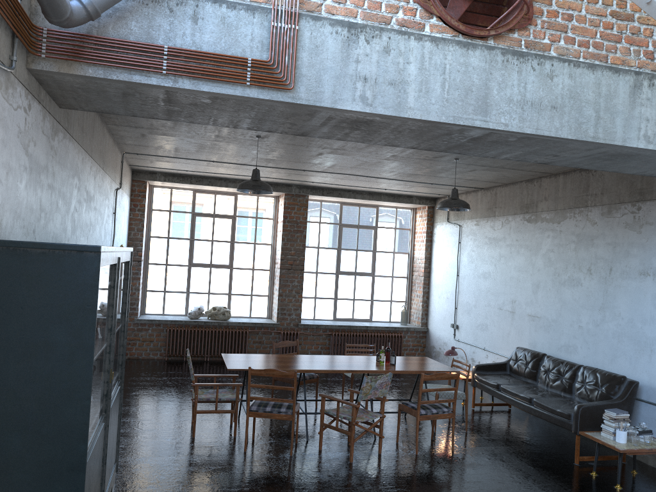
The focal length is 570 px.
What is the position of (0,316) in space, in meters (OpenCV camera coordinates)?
(-1.83, 0.39, 3.18)

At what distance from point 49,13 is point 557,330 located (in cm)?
806

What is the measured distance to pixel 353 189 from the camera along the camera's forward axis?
12713 millimetres

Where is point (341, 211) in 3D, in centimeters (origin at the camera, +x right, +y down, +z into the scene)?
(33, -83, 1372)

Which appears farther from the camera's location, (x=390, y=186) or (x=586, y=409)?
(x=390, y=186)

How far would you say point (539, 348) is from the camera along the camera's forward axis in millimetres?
9272

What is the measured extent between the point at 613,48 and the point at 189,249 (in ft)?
32.2

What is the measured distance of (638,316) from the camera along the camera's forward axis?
288 inches

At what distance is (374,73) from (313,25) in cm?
57

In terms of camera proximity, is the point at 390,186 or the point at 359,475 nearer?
the point at 359,475

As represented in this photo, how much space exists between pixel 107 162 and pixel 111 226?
4.43ft

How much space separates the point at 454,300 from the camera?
12.2m

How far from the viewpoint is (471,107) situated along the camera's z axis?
452 cm

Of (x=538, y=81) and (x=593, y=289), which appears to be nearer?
(x=538, y=81)

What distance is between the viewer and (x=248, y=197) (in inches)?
519

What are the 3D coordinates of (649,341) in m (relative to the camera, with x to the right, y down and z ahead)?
(4.03, 1.19, 7.13)

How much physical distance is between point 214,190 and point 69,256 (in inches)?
385

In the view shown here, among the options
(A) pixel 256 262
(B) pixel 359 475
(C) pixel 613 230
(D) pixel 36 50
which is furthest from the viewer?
(A) pixel 256 262

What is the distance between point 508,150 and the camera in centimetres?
538

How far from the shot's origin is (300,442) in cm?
707

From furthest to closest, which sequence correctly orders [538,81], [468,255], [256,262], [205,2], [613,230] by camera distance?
1. [256,262]
2. [468,255]
3. [613,230]
4. [538,81]
5. [205,2]

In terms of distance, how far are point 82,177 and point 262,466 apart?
144 inches

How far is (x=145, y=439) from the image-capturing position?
6824 mm
